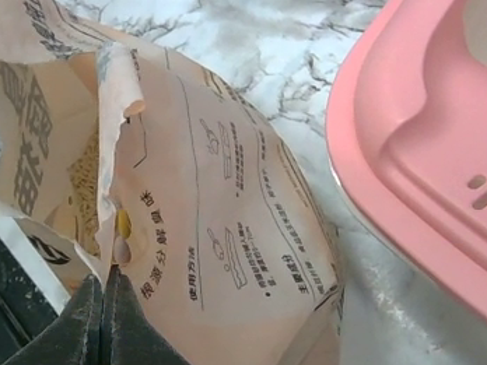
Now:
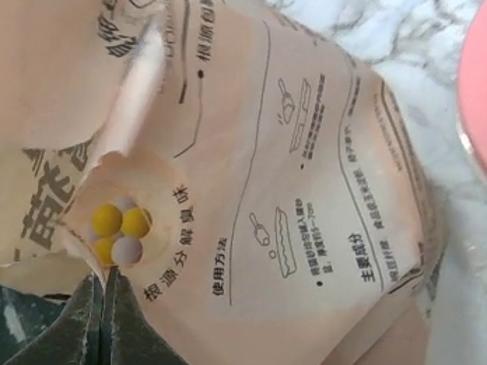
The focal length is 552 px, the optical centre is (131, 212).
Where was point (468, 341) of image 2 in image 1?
[366, 354]
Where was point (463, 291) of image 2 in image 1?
[358, 311]
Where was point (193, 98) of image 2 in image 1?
moved
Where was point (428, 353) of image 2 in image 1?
out of view
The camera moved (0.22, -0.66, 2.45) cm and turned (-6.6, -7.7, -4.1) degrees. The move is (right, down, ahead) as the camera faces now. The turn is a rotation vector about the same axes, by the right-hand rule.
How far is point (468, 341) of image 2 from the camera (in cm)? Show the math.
Match in image 1: (366, 354)
Lens distortion: small
With the camera's turn undone = (366, 354) rotated by (6.6, 7.7, 4.1) degrees = (443, 315)
Disparity in y = 315 - 341 = -26 px
Pixels from centre = 315 - 212 = 103 px
Depth = (focal length * move down - pixels from centre * move ahead) / disparity = (552 * (-0.66) - 103 * 2.45) / (-26) = (-364.32 - 252.35) / (-26) = -616.67 / (-26) = 23.7 cm
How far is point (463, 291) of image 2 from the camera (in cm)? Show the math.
Match in image 1: (358, 311)
Lens distortion: too large to triangulate
Depth by eye ≈ 24.6 cm
